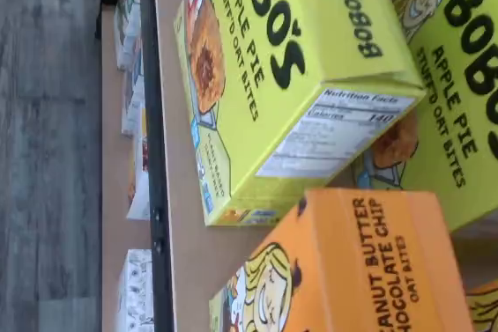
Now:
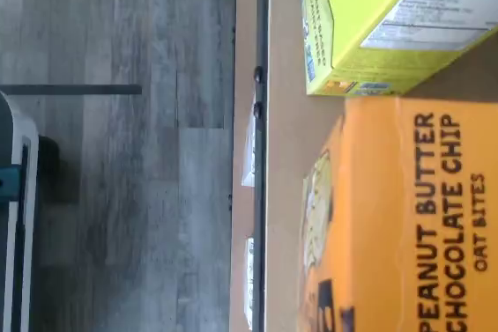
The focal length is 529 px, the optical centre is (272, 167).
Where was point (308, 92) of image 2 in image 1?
[207, 223]
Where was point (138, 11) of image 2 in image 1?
out of view
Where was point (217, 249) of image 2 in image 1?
out of view
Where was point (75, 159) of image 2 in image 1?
out of view
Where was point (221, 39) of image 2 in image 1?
[86, 207]
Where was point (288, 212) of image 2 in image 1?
out of view
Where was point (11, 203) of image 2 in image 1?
out of view
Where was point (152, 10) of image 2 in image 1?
[12, 182]
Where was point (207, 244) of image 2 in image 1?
out of view
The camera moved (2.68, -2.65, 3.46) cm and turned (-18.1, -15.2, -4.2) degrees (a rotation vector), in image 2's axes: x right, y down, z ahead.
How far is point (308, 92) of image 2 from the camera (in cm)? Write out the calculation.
In image 1: (207, 223)
Lens distortion: small
Without the rotation = (207, 223) rotated by (18.1, 15.2, 4.2) degrees = (352, 53)
Disparity in x = 352 - 308 = 44 px
Pixels from centre = 352 - 272 = 80 px
Depth = (focal length * move right - pixels from centre * move ahead) / disparity = (529 * 2.68 - 80 * 3.46) / 44 = (1417.72 - 276.8) / 44 = 1140.92 / 44 = 25.9 cm
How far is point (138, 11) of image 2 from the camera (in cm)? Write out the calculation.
In image 1: out of view, so can't triangulate
Estimated depth: about 101.3 cm
